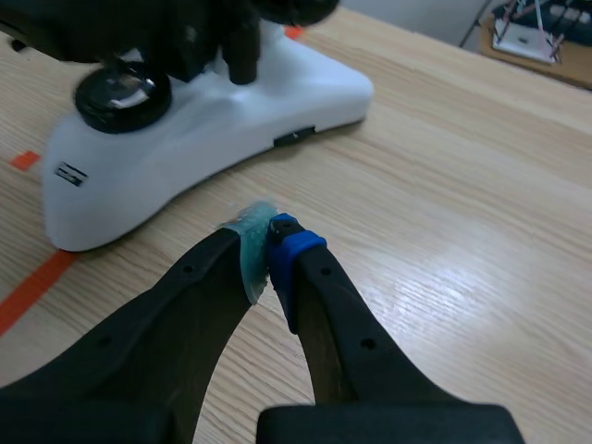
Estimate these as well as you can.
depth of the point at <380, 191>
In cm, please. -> about 32.0 cm
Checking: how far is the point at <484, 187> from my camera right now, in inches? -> about 13.0 in
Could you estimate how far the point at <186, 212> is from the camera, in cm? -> about 29.8 cm
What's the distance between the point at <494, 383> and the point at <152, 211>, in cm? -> about 27.3 cm
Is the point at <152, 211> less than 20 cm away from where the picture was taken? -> no
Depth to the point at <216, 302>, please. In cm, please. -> about 9.8 cm
